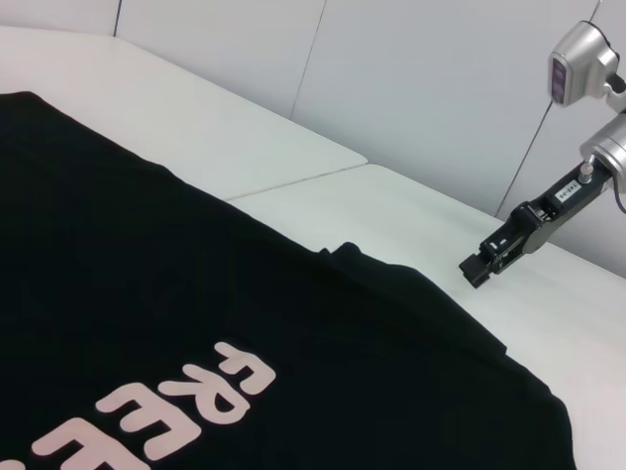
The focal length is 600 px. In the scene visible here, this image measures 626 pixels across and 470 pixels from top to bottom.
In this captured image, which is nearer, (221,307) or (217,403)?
(217,403)

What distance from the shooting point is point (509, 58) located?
80.8 cm

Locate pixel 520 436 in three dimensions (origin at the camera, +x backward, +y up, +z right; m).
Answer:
(-0.398, -0.132, 0.135)

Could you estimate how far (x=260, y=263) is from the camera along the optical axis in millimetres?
498

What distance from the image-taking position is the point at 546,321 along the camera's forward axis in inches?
23.15

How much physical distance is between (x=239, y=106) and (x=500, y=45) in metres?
0.38

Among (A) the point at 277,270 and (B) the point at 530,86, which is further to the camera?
(B) the point at 530,86

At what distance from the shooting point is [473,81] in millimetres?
834

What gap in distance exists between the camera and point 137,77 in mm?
881

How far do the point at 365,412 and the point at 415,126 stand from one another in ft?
1.93

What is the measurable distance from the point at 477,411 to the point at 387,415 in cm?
7.2

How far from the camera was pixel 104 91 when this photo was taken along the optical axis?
0.78 meters

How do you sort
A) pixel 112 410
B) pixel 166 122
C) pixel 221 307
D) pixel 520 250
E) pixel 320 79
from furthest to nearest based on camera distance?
1. pixel 320 79
2. pixel 166 122
3. pixel 520 250
4. pixel 221 307
5. pixel 112 410

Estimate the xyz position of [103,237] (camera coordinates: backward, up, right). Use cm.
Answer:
(-45.9, -0.2, -15.9)

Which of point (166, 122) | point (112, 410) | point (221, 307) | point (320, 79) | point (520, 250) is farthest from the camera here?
point (320, 79)

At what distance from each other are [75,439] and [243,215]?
30.3cm

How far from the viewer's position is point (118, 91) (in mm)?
796

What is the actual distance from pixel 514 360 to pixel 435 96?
0.48 m

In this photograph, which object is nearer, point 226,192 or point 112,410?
point 112,410

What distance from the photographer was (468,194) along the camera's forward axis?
0.88 metres

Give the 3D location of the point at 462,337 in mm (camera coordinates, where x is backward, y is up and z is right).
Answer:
(-482, -81, 118)

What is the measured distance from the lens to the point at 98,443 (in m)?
0.29

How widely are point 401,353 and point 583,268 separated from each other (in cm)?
42.9
